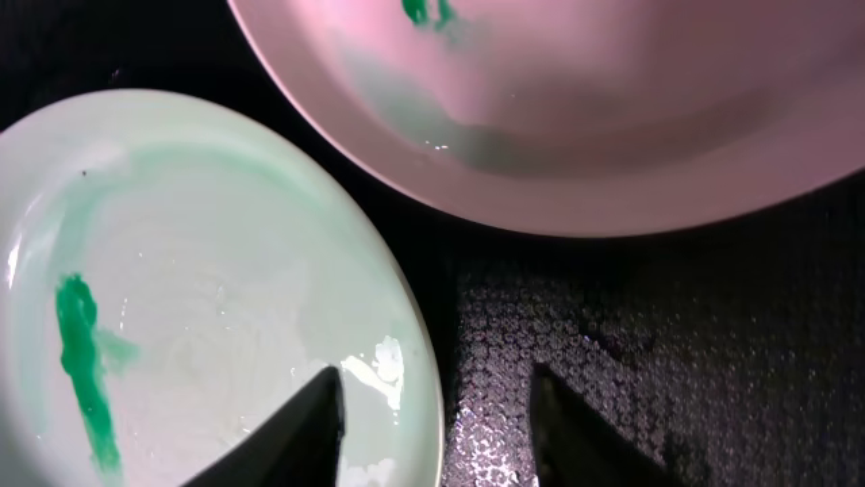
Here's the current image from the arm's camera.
> What distance lies between the plate seen at 203,276 and the tips of the gripper in cm? Reply in plain English.
It's 9.8 cm.
